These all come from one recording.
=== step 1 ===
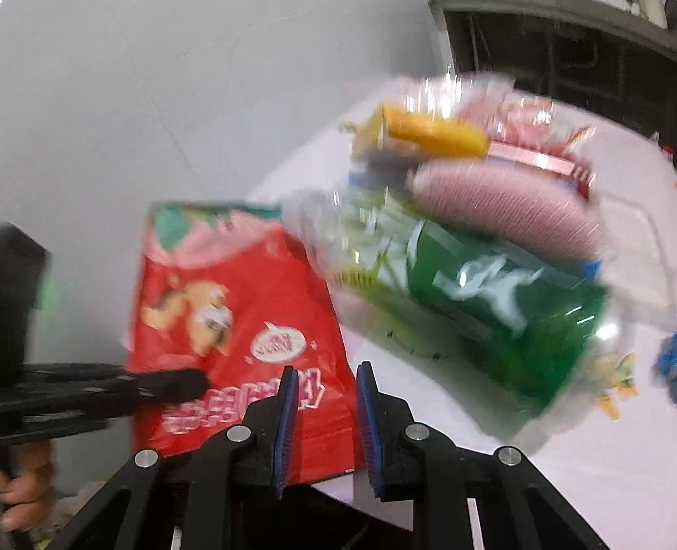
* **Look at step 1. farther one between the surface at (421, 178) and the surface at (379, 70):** the surface at (379, 70)
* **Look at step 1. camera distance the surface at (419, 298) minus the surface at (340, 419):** -20 mm
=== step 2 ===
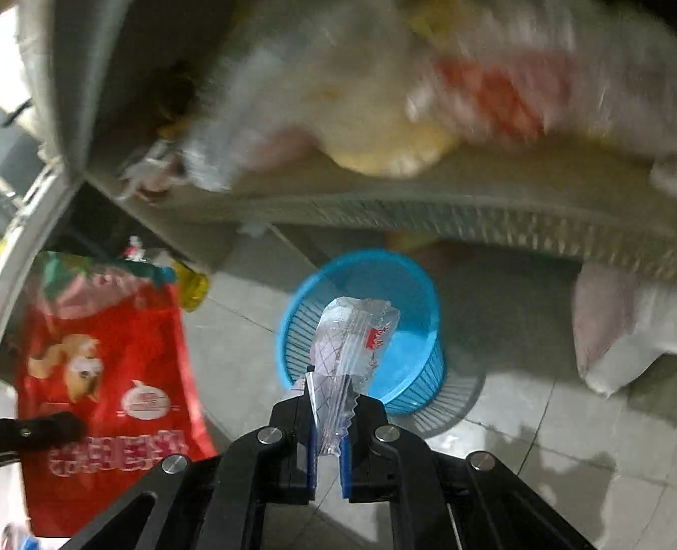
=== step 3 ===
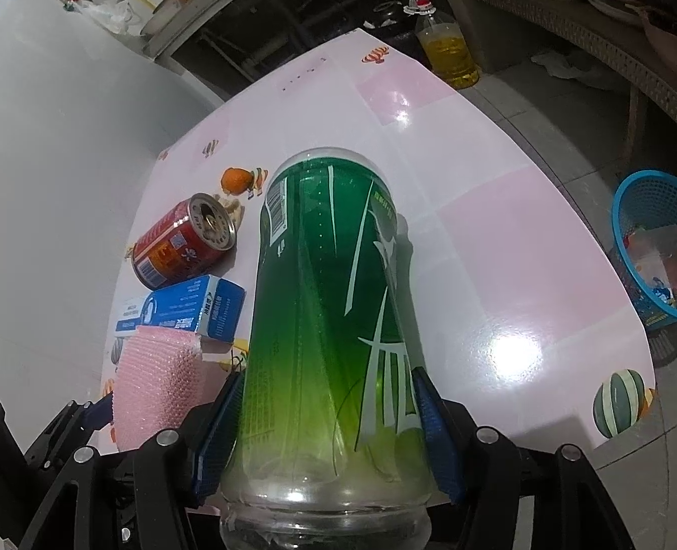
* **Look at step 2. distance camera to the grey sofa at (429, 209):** 269 mm
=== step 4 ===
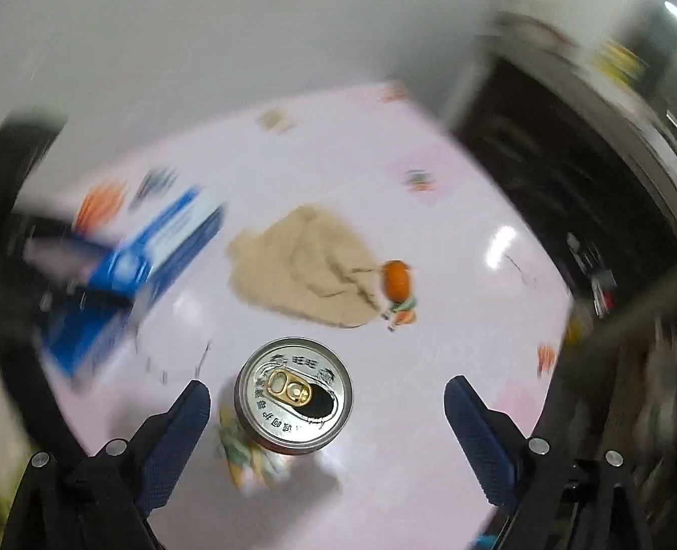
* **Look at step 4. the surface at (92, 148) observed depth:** 274 mm
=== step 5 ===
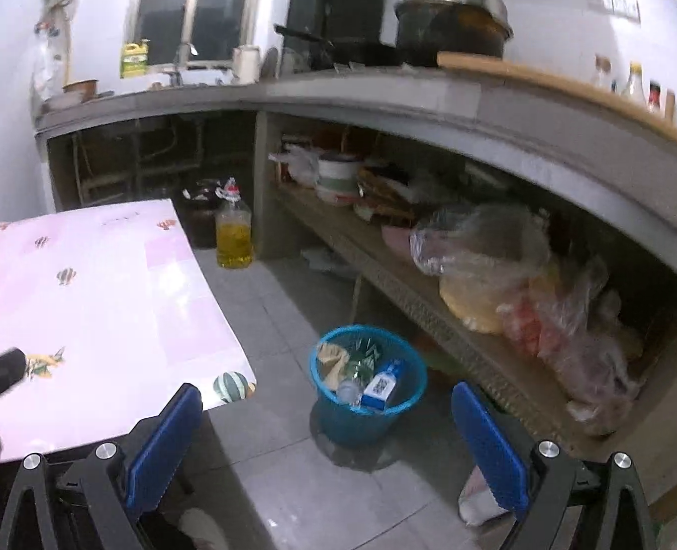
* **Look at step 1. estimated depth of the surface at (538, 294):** 97 mm
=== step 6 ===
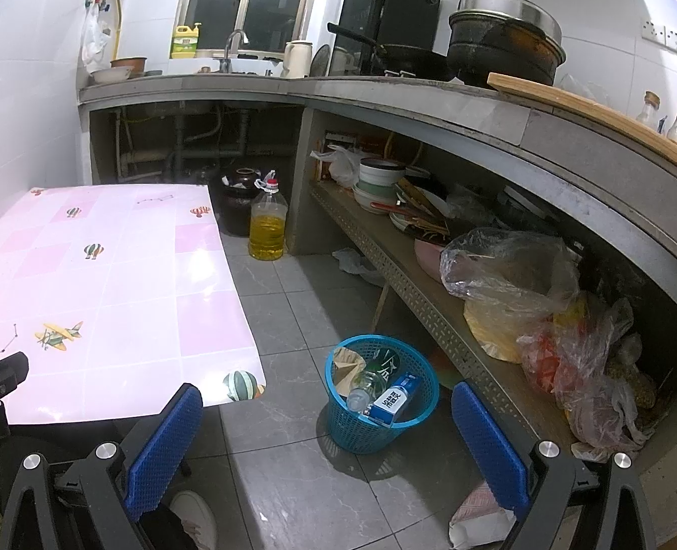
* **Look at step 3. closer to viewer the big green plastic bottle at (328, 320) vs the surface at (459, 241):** the big green plastic bottle at (328, 320)
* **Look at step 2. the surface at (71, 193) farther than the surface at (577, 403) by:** 499 mm
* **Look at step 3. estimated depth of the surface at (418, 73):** 246 mm
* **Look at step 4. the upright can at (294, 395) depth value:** 141 mm
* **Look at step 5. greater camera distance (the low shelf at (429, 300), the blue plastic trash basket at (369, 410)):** the low shelf
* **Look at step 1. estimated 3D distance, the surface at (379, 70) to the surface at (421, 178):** 661 mm
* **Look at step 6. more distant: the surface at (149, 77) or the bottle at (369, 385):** the surface at (149, 77)
